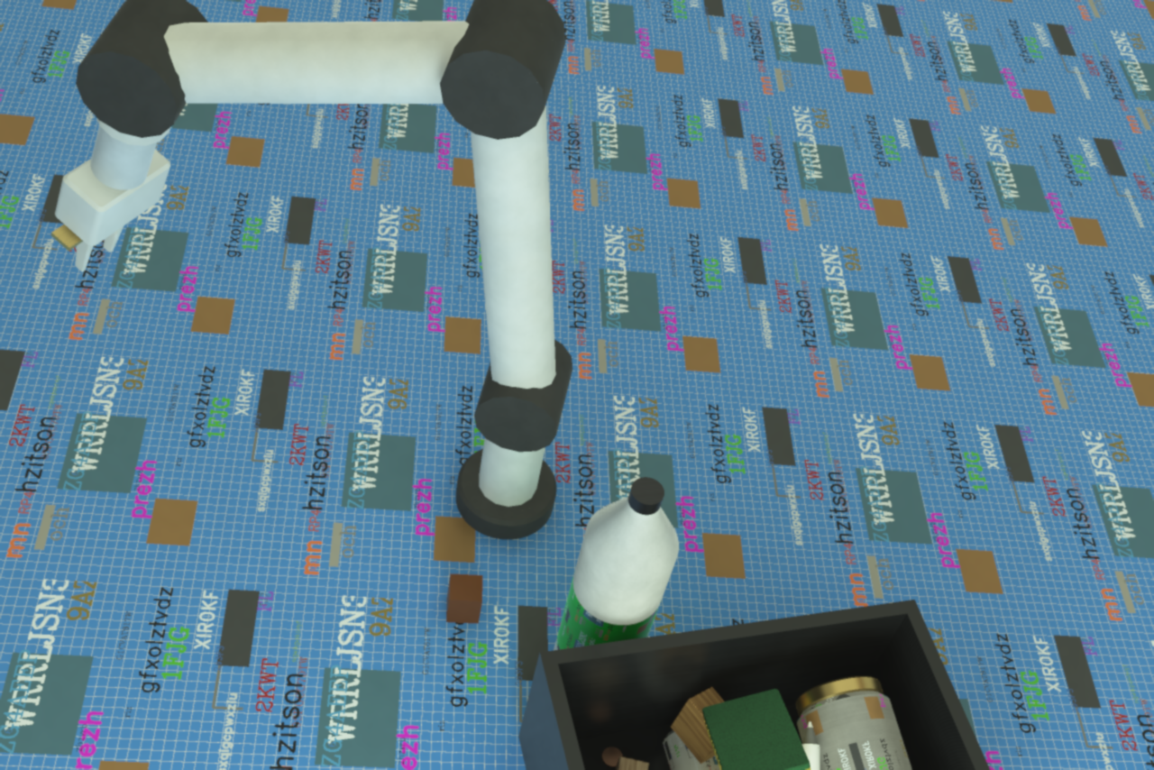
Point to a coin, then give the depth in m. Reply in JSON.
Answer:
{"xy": [611, 756], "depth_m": 1.384}

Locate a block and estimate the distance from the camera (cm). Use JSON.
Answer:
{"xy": [464, 599], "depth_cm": 142.9}

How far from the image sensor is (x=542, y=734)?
1281 mm

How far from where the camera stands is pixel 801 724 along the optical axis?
4.255 feet

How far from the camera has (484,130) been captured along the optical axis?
1.124 metres

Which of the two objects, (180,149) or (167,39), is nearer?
(167,39)

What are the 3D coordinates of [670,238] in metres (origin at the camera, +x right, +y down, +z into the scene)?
(0.128, -0.200, 1.895)

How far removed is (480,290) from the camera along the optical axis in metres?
1.779

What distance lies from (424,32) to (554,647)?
0.649 metres

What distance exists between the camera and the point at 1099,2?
2.457 metres

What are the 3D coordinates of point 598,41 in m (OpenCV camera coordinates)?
(0.033, -0.535, 2.162)

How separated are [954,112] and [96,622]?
4.892ft

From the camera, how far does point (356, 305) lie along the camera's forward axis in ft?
5.680

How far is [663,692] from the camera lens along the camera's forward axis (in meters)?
1.355

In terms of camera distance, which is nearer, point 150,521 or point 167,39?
point 167,39

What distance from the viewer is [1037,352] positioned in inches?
73.10

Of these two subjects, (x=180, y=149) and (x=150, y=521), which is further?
(x=180, y=149)

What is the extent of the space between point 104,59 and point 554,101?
3.330ft

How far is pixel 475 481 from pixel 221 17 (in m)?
0.936
